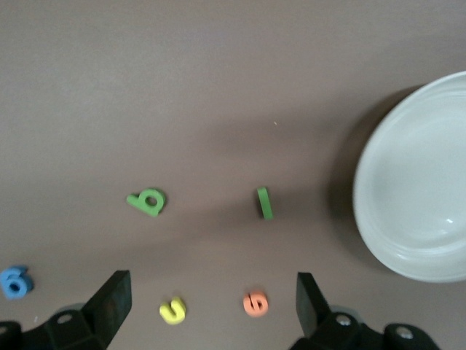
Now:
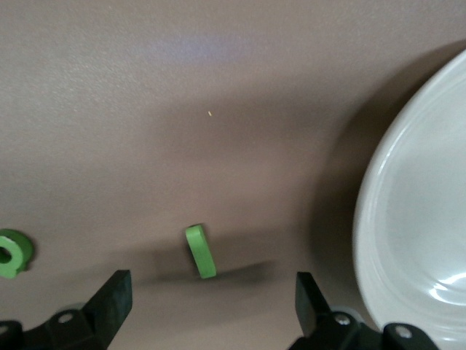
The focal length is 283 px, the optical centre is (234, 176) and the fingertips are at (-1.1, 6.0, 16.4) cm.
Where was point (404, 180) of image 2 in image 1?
[383, 164]
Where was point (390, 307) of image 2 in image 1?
[379, 242]
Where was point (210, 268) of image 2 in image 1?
[270, 213]
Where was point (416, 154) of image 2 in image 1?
[389, 148]
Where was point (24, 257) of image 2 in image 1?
[164, 203]
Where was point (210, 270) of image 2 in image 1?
[271, 214]
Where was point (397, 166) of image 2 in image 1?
[378, 156]
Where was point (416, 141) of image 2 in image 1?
[389, 141]
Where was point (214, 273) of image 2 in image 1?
[272, 217]
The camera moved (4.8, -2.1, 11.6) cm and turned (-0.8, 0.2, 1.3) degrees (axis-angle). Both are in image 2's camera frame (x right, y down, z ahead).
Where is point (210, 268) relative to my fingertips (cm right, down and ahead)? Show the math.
Same point in image 1: (270, 213)
Lens distortion: small
Corrected for the turn = (270, 213) rotated by (0.8, -0.2, -1.3) degrees = (270, 208)
Shift in x = 270 - 210 = 60 px
Pixels from centre = 270 - 234 = 36 px
Depth = (focal length * move right - pixels from centre * move ahead) / shift = (283 * 4.8 - 36 * 11.6) / 60 = (1358.4 - 417.6) / 60 = 940.8 / 60 = 15.7 cm
Right of the camera = (x - centre x) * depth / focal length = (210 - 234) * 15.7 / 283 = -1.3 cm
Down from the camera = (y - centre y) * depth / focal length = (268 - 176) * 15.7 / 283 = 5.1 cm
From the fingertips = (right, down, depth) - fingertips = (-1.3, 5.1, 15.7) - (-1.1, 6.0, 16.4) = (-0.2, -0.9, -0.7) cm
Is that point where the fingertips would close? yes
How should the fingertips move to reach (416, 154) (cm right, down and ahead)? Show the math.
Same point in image 1: (389, 148)
Lens distortion: small
Corrected for the turn = (389, 148) rotated by (0.8, -0.2, -1.3) degrees = (387, 141)
Shift in x = 387 - 416 = -29 px
Pixels from centre = 387 - 234 = 153 px
Depth = (focal length * move right - pixels from centre * move ahead) / shift = (283 * 4.8 - 153 * 11.6) / (-29) = (1358.4 - 1774.8) / (-29) = -416.4 / (-29) = 14.4 cm
Right of the camera = (x - centre x) * depth / focal length = (416 - 234) * 14.4 / 283 = 9.3 cm
Down from the camera = (y - centre y) * depth / focal length = (154 - 176) * 14.4 / 283 = -1.1 cm
From the fingertips = (right, down, depth) - fingertips = (9.3, -1.1, 14.4) - (-1.1, 6.0, 16.4) = (10.4, -7.1, -2.0) cm
Is that point where the fingertips would close? no
